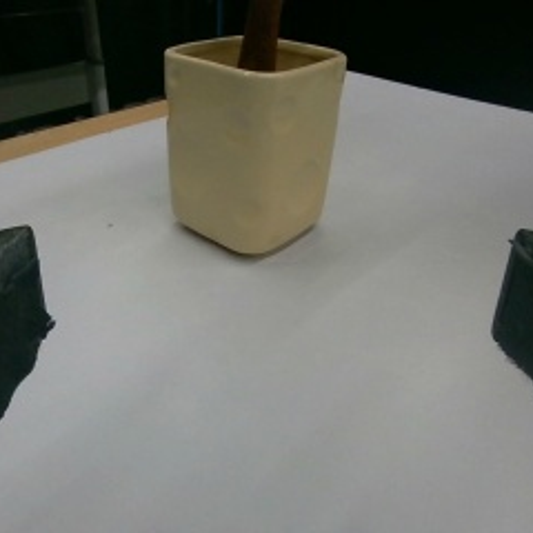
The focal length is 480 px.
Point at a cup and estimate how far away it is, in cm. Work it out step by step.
Pixel: (254, 138)
Endpoints: (255, 72), (255, 254)
Apparent span = 254 - 72 = 182 px
Physical span ≈ 10.3 cm
Distance from the camera = focal length * physical span / apparent span = 480 * 10.3 / 182 = 27.2 cm
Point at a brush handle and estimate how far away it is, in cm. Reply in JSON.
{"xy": [260, 34], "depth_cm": 24.7}
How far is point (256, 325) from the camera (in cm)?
24.9
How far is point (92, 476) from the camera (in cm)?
17.7
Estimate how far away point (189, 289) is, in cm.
27.0
